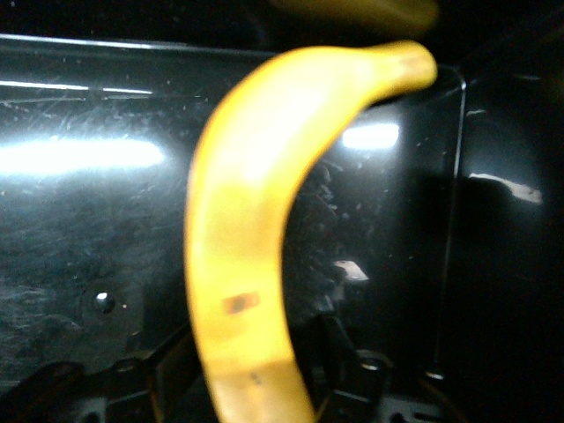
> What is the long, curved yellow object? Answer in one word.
Banana
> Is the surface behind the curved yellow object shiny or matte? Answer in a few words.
Shiny, with bright light reflections
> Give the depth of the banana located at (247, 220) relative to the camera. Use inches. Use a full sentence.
From where the picture was taken, the banana located at (247, 220) is about 4 in away.
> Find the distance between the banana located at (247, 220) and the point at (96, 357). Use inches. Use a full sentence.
Going straight from the banana located at (247, 220) to the point at (96, 357) covers 4 in.
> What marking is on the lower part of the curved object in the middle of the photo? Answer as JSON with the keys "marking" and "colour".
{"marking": "small patch", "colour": "brown"}
